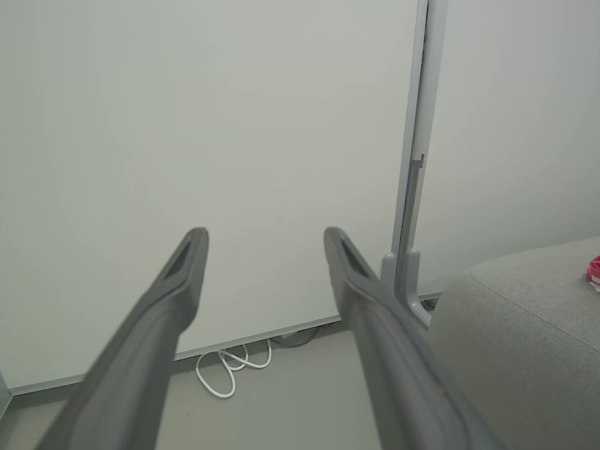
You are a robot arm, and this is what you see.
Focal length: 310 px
Give me the range from the camera to the seat @ <532, 350>. Answer in inches. Leave out the unit. 17.7
How much distance separates the camera from the point at <432, 219>, in inches? Leave out the unit. 34.8
closer one? the point at <52, 329> / the point at <493, 35> point at <52, 329>
depth check: the point at <62, 127> vs the point at <509, 48>, which is farther point at <509, 48>
Could you estimate how far the point at <226, 314> is from the camera, in inches? Leave out the unit. 29.3
Does the point at <176, 111> sit beyond the 16 inches mark from the camera? Yes or no? yes
If you stretched a string from the seat @ <532, 350> straight to the point at <62, 127>, how long would it be, in inches? Leave out the unit. 32.1
Give me the direct distance from the point at <509, 48> to the point at <52, 329>. Answer in inches. Leave out the unit. 49.0
